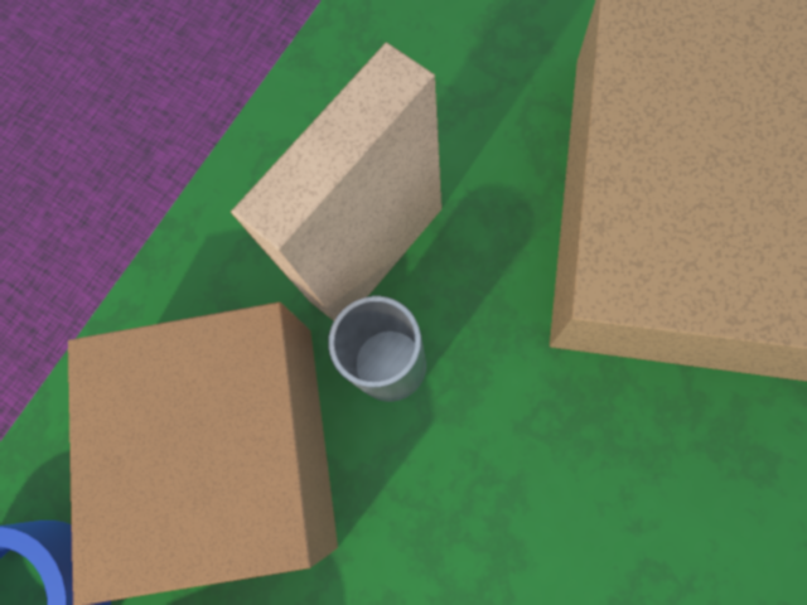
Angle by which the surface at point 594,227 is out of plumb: 90 deg
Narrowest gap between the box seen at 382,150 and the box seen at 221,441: 0.6 inches
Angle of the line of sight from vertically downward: 15 deg
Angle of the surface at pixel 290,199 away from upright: 90 deg
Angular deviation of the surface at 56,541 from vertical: 0 deg
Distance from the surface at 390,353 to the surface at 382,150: 6.2 inches
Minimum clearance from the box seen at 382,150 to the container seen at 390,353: 0.7 inches
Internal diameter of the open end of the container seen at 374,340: 1.7 inches
